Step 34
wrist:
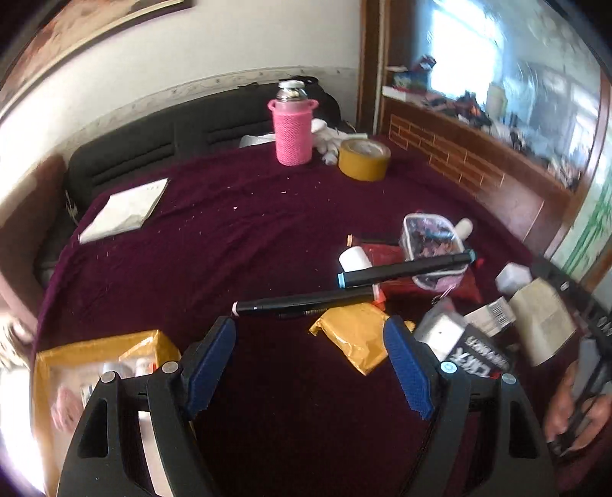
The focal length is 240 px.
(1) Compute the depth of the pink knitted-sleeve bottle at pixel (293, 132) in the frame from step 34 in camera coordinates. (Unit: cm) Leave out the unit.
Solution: 41.2
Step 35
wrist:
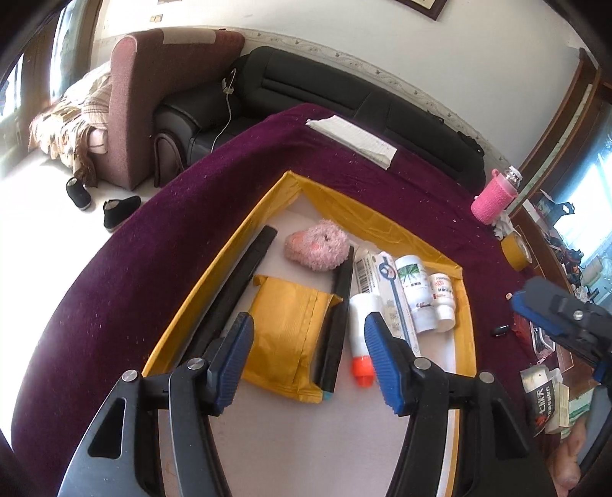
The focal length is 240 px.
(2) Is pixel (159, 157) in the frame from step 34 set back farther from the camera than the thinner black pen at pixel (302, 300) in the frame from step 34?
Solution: yes
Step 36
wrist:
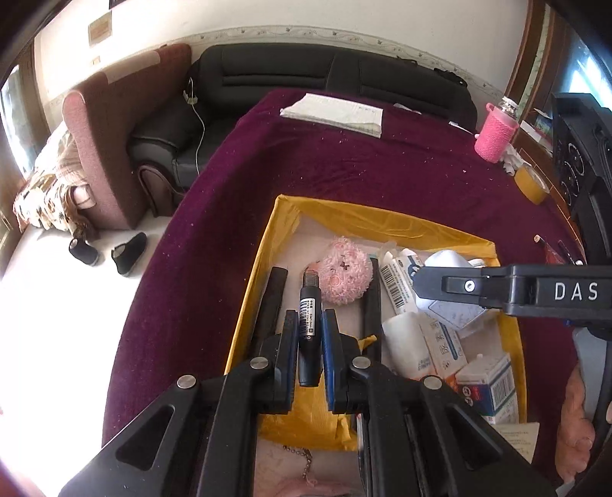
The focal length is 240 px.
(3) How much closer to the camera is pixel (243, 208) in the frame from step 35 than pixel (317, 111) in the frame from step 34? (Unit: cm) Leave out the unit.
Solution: 104.8
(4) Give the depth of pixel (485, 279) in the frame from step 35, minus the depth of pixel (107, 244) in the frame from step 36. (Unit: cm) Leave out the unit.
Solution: -65.9
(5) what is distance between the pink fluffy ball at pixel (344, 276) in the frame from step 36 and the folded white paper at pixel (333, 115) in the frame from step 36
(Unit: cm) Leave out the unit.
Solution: 36.4
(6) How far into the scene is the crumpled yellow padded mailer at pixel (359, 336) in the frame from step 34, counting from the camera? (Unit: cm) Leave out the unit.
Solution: 19.1
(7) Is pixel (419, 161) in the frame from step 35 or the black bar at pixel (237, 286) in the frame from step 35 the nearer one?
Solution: black bar at pixel (237, 286) in the frame from step 35
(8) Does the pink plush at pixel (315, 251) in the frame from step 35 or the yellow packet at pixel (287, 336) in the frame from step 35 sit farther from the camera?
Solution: pink plush
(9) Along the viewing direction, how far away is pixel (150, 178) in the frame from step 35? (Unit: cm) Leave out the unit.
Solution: 112.0
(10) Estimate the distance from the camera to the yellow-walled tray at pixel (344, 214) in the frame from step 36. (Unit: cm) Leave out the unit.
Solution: 19.1
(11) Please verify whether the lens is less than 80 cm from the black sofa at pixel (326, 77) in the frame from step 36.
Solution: no
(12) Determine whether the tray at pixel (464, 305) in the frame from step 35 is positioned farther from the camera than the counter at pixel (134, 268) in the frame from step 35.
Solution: yes
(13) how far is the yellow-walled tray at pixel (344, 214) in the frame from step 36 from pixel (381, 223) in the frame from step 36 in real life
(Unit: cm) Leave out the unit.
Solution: 3.4
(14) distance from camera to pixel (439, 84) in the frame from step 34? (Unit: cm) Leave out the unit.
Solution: 85.0
